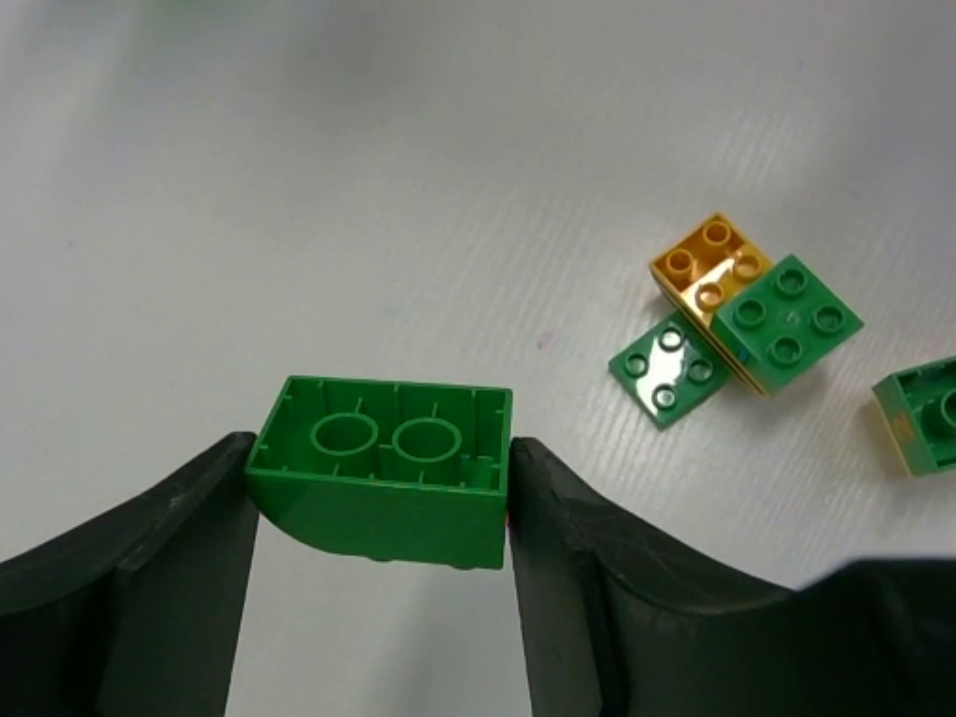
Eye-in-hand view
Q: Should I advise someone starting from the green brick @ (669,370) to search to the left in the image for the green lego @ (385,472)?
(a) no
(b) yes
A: b
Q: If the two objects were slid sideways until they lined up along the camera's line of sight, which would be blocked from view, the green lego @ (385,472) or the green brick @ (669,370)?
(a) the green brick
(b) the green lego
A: a
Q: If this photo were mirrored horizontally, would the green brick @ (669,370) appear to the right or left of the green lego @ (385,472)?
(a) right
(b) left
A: b
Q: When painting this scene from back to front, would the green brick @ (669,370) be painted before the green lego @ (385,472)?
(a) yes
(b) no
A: a
